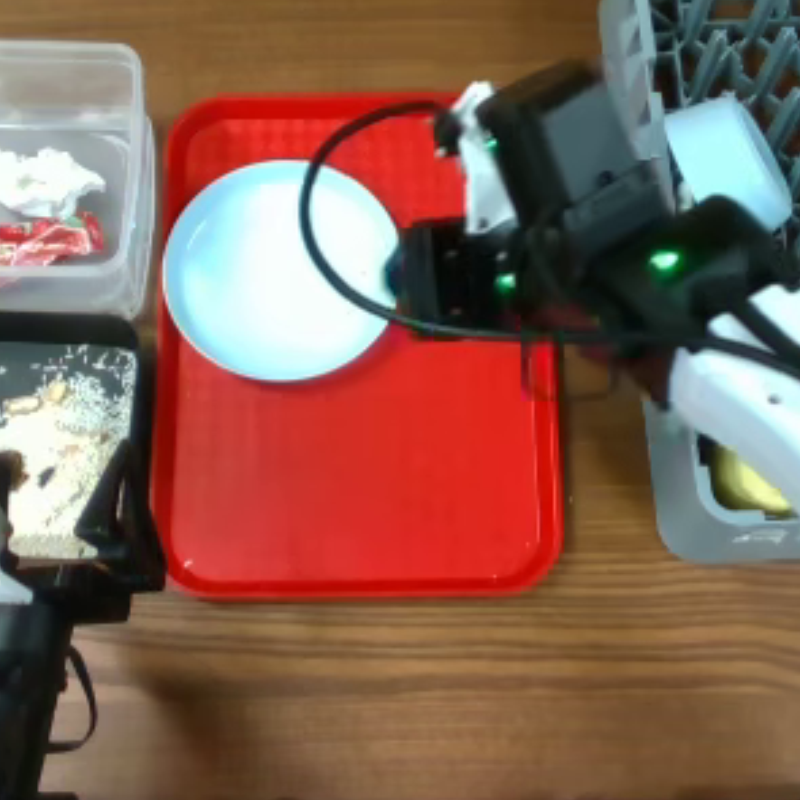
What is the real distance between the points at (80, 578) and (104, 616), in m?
0.046
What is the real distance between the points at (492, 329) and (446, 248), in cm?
5.3
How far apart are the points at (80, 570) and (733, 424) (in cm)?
36.3
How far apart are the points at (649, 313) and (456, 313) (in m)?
0.179
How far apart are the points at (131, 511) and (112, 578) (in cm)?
4.1
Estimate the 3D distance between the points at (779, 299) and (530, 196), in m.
0.133
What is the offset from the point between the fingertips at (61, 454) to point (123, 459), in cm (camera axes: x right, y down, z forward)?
4.5, 0.2, -3.3
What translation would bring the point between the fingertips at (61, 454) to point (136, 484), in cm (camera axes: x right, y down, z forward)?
5.1, 1.7, -2.5
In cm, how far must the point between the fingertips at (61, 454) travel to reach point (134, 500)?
6.2
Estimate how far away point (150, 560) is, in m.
0.705
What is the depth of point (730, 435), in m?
0.514
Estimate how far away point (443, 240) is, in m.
0.663
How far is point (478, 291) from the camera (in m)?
0.665
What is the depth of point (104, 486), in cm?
69.9
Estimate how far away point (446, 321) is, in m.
0.668
